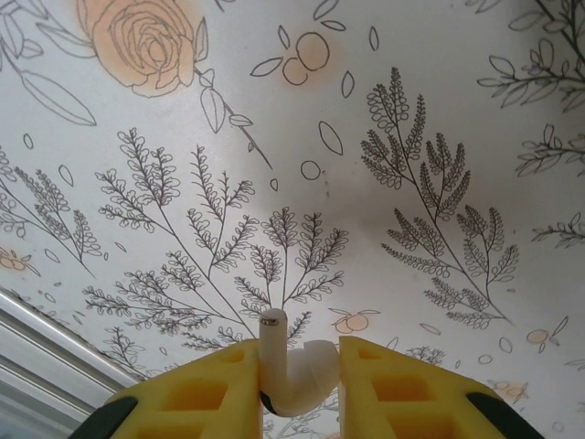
Question: Depth to the point at (239, 327), please. (in meters)
Answer: 0.146

Question: Depth to the point at (264, 42), please. (in meters)
Answer: 0.087

Question: Depth to the point at (417, 332), please. (in meters)
Answer: 0.144

Question: Depth to the point at (317, 226), please. (in meters)
Answer: 0.116

Question: Depth to the point at (316, 79), please. (in meters)
Answer: 0.091

Question: Depth to the point at (555, 254), please. (in meters)
Answer: 0.120

Question: How far apart are the point at (555, 254) and the point at (239, 327) in real space, point to point (meters)?
Answer: 0.118

